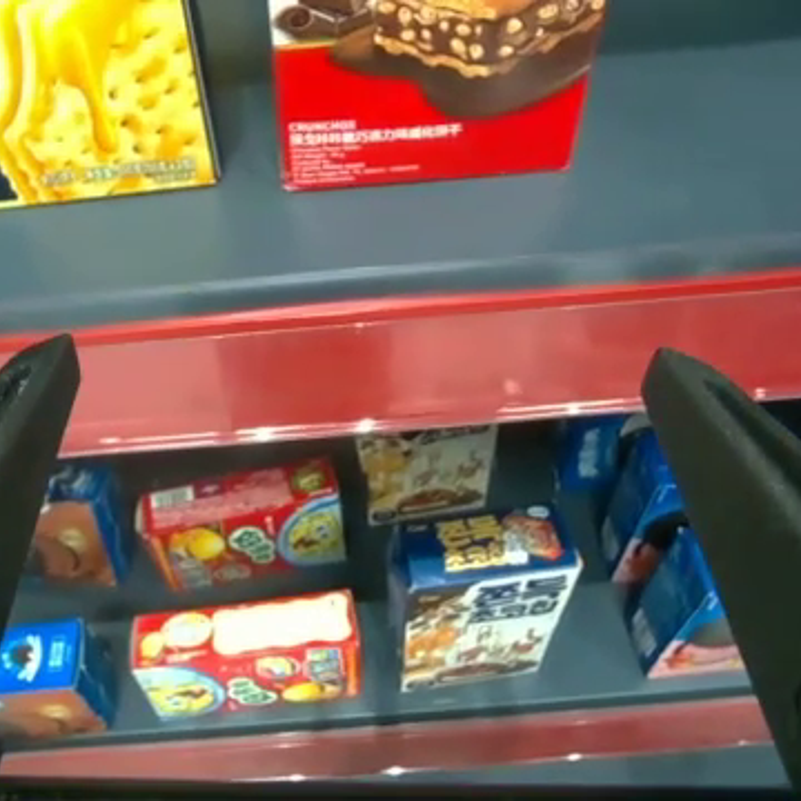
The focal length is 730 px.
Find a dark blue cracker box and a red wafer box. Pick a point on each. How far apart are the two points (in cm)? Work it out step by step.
Dark blue cracker box: pixel (52, 675), depth ≈ 45.2 cm
Red wafer box: pixel (428, 85), depth ≈ 22.0 cm
Difference across the image ≈ 32.8 cm
Depth difference = 45.2 − 22.0 = 23.2 cm
Total distance = √(difference across the image² + depth difference²) = √(32.8² + 23.2²) = 40.2 cm
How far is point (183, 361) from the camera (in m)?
0.217
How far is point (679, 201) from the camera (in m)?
0.229
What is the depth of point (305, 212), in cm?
23.9
